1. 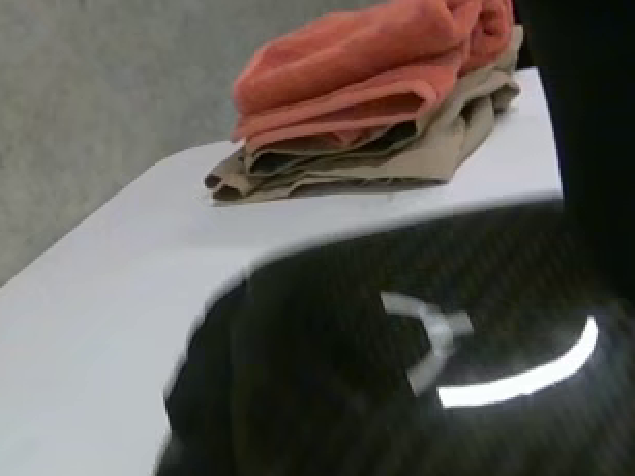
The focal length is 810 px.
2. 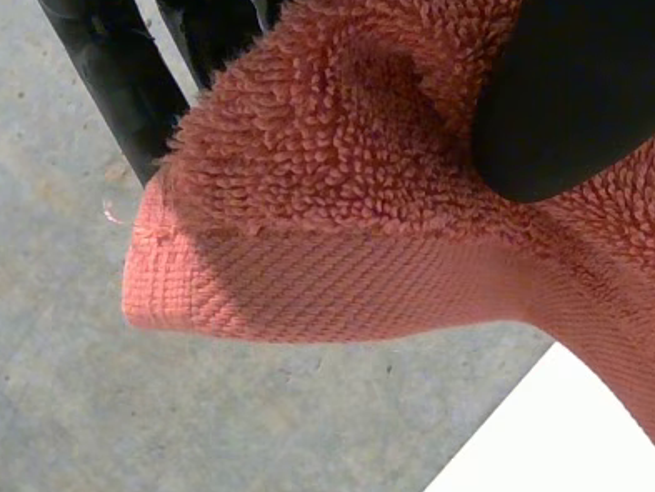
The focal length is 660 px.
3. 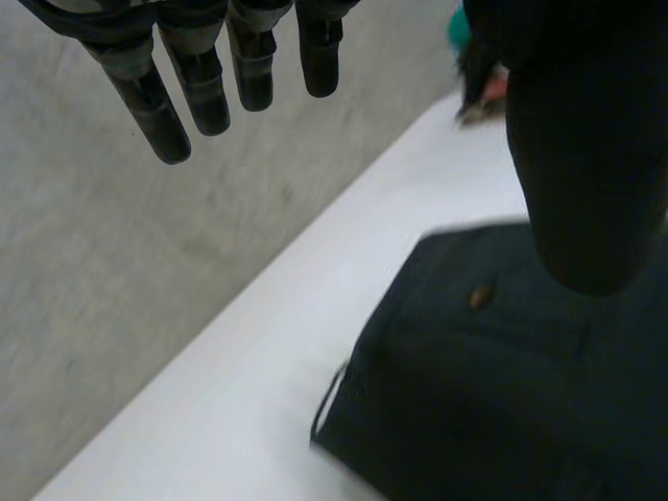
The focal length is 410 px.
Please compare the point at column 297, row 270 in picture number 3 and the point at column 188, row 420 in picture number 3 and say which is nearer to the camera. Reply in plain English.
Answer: Going with the point at column 188, row 420 in picture number 3.
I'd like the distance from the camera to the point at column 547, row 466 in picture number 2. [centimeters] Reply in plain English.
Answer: I'd say 45.3 centimeters.
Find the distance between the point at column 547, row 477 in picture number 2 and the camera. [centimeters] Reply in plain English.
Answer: Roughly 44.2 centimeters from the viewpoint.
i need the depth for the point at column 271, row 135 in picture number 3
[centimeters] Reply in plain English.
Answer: About 71.3 centimeters.
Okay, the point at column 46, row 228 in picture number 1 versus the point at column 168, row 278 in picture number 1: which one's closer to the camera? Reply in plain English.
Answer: The point at column 168, row 278 in picture number 1 is nearer.
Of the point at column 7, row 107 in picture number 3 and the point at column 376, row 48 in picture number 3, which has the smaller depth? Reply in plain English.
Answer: Closer: the point at column 7, row 107 in picture number 3
